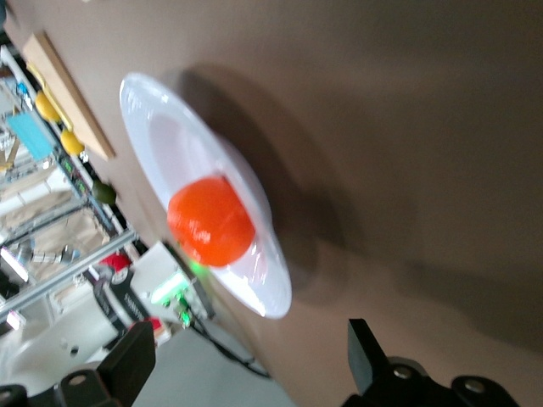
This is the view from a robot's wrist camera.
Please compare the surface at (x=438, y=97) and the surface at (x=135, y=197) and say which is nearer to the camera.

The surface at (x=438, y=97)

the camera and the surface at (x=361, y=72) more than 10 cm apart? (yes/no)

Yes

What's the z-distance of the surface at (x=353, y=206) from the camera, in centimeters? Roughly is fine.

17 cm

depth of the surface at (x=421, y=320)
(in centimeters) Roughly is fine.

18 cm

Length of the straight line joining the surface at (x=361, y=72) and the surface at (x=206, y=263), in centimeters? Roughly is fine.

19 cm

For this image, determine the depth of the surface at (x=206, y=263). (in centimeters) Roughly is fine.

26 cm

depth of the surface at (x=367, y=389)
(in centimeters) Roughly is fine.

9 cm

